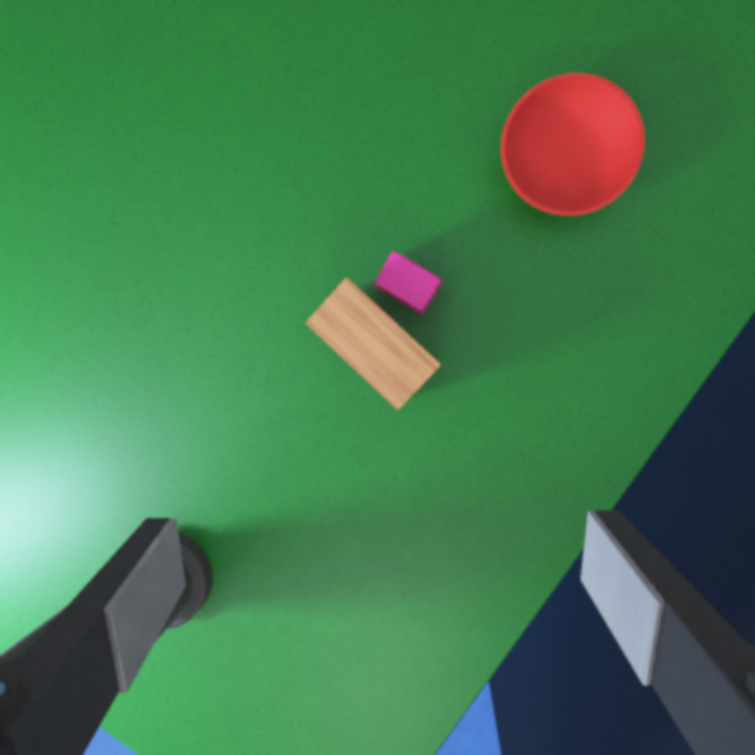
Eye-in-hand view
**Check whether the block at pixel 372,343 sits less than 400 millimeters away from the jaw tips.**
yes

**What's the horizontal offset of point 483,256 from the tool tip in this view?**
right: 92 millimeters

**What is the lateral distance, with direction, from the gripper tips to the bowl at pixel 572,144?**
right: 164 millimeters

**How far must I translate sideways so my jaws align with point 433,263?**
right: 49 millimeters

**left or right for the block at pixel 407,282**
right

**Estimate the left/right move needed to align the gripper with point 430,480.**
right: 48 millimeters

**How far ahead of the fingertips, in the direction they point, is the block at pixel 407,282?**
313 millimeters

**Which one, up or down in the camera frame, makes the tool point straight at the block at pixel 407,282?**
up

